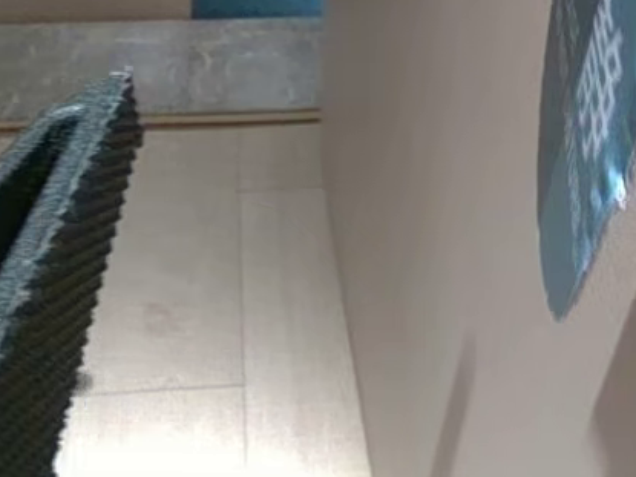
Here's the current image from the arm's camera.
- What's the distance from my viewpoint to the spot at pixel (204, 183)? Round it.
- 1.35m
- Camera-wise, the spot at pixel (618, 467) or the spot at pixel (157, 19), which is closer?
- The spot at pixel (618, 467)
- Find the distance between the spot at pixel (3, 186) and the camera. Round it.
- 0.11m
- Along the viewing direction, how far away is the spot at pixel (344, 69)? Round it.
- 1.04m
